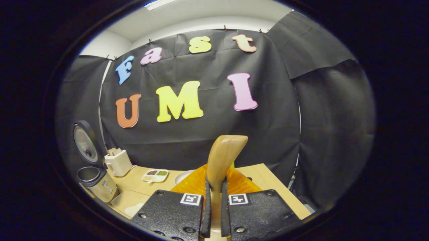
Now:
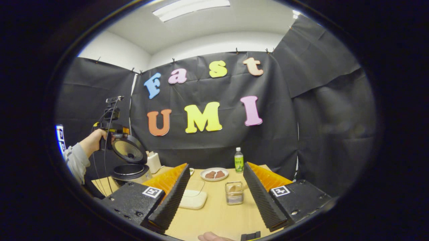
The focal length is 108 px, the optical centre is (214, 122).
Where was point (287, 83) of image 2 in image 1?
[285, 63]
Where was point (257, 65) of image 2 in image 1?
[249, 41]
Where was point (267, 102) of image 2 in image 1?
[263, 82]
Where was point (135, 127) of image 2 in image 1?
[104, 119]
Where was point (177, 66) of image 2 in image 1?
[153, 46]
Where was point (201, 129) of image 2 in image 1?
[176, 116]
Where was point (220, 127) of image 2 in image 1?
[200, 113]
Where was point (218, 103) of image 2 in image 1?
[198, 83]
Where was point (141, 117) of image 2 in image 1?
[110, 106]
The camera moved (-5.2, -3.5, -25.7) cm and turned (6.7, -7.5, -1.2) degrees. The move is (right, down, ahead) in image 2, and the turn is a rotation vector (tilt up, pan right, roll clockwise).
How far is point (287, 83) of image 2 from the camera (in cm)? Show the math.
In image 1: (285, 63)
Lens distortion: too large to triangulate
Depth by eye ≈ 91.7 cm
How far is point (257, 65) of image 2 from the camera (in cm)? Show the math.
In image 1: (249, 41)
Lens distortion: too large to triangulate
Depth by eye ≈ 103.7 cm
